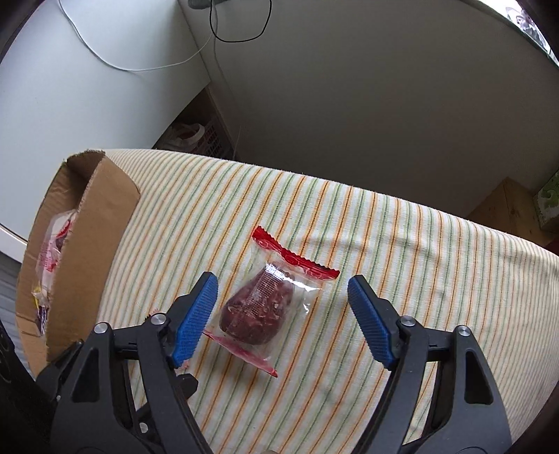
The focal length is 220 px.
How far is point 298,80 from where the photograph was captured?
1.442 ft

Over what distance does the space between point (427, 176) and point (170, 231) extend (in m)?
0.66

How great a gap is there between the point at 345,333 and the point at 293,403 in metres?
0.06

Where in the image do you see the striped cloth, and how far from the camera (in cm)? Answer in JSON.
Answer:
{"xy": [384, 251], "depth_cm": 13.0}

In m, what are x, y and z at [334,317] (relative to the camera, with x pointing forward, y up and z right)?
(0.118, -0.059, 0.032)

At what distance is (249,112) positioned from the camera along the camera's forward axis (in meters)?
0.59

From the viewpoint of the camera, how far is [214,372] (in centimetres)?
11.2

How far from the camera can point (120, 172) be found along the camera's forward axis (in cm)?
15.5

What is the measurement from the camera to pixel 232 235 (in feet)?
0.50

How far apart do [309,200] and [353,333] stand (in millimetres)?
96

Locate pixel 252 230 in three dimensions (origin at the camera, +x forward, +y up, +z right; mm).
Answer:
(152, -7, -20)

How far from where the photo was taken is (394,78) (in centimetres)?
33.7

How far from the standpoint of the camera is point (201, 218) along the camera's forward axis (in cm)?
16.3

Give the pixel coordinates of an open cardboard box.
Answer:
[94, 244]

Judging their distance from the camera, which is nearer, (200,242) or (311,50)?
(200,242)

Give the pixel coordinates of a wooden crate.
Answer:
(506,206)

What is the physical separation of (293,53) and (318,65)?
64 millimetres

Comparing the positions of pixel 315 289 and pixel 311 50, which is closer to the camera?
pixel 315 289

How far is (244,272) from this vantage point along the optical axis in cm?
13.9

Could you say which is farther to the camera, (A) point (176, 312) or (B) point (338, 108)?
(B) point (338, 108)
